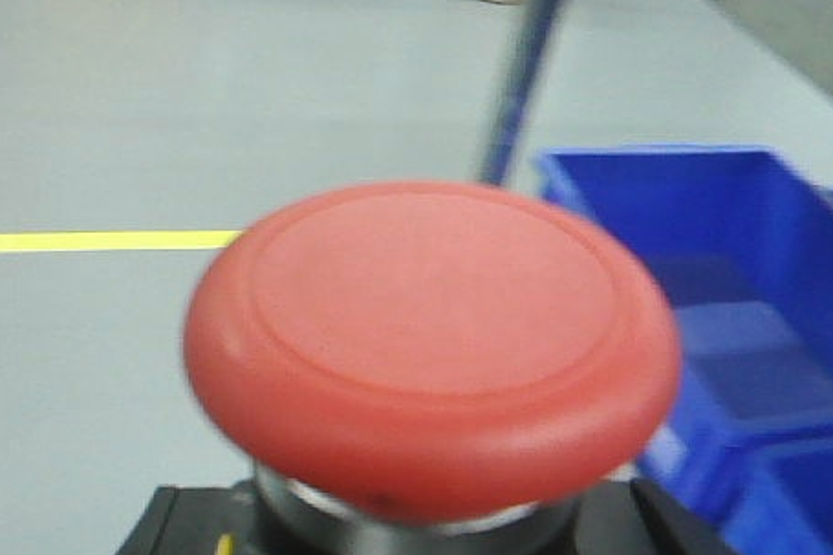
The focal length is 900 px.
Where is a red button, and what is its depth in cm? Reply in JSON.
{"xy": [432, 350], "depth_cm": 8.3}
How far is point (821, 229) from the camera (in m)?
1.120
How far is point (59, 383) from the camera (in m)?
1.446
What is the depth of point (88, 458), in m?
1.335
